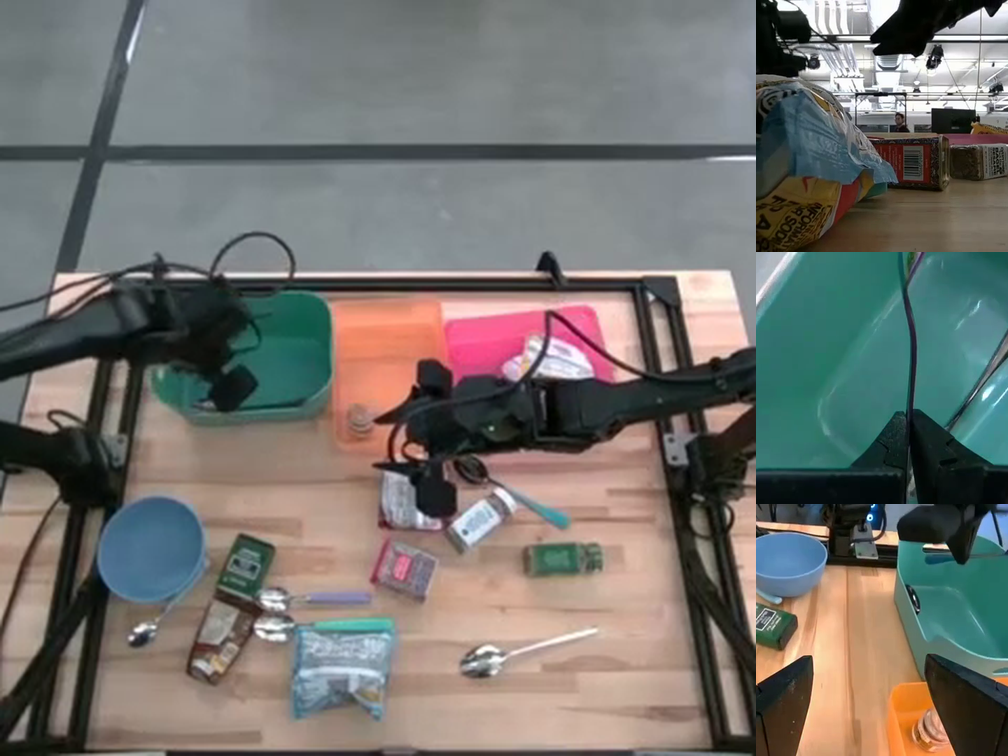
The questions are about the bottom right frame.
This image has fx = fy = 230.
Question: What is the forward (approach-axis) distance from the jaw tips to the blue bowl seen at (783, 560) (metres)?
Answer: 0.386

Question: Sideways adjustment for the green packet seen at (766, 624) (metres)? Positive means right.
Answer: -0.144

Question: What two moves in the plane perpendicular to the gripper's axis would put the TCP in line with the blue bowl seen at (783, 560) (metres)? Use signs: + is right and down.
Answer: (-0.152, -0.022)

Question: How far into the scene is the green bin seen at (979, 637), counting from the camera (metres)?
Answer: 0.410

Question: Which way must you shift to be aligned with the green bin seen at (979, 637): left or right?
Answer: right

